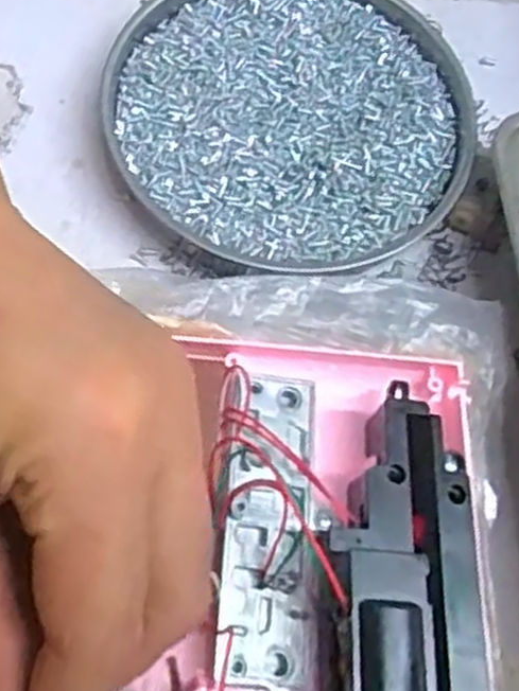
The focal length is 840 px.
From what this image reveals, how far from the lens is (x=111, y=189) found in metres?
0.307

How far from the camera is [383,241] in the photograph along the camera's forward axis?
29.3 cm

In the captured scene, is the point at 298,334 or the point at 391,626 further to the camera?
the point at 298,334

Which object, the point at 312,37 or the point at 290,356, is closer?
the point at 290,356

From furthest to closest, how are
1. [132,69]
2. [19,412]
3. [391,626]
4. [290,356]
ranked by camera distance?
[132,69] > [290,356] > [391,626] > [19,412]

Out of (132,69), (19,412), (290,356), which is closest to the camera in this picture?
(19,412)

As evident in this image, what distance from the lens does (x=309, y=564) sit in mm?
236

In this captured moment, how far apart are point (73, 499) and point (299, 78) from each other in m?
0.208

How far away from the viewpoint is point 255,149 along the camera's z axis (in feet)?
1.011

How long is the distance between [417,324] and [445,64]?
119 millimetres

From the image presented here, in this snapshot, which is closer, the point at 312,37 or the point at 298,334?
the point at 298,334

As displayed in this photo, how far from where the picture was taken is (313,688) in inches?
9.03

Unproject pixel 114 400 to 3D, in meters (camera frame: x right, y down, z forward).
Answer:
(-0.029, 0.010, 0.170)

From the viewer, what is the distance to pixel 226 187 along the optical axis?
0.301 meters

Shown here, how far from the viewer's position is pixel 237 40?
31.3 centimetres

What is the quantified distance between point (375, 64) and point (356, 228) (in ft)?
0.244

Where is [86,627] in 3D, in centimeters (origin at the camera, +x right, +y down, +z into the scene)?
(-3.4, 5.2, 17.5)

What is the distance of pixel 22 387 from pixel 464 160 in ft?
0.673

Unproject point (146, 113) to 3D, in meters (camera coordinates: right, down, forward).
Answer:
(-0.042, -0.087, 0.304)

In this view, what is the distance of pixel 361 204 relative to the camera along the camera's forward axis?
0.996ft

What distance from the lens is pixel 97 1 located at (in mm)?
335

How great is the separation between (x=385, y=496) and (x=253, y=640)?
0.159 feet

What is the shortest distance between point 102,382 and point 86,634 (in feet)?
0.157
